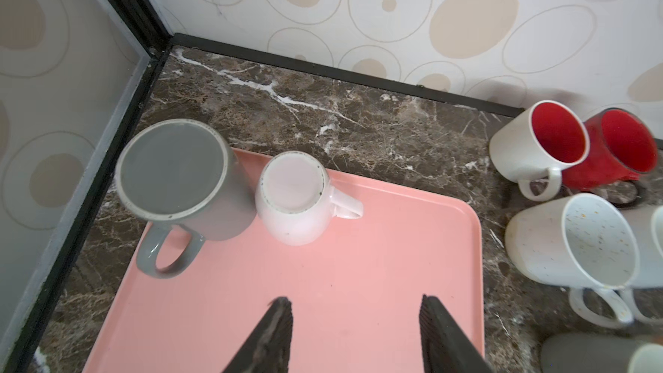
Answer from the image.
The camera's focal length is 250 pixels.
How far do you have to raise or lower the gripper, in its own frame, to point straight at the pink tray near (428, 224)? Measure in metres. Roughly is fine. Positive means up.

-0.12

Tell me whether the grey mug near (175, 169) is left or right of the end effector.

left

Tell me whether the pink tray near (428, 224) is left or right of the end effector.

right

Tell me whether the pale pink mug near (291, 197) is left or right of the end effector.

left

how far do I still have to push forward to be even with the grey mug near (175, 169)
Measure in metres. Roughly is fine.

0.11

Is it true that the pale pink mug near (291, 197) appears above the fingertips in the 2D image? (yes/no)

Yes.

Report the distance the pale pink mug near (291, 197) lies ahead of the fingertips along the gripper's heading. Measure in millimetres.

113

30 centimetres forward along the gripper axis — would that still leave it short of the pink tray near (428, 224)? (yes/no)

No.

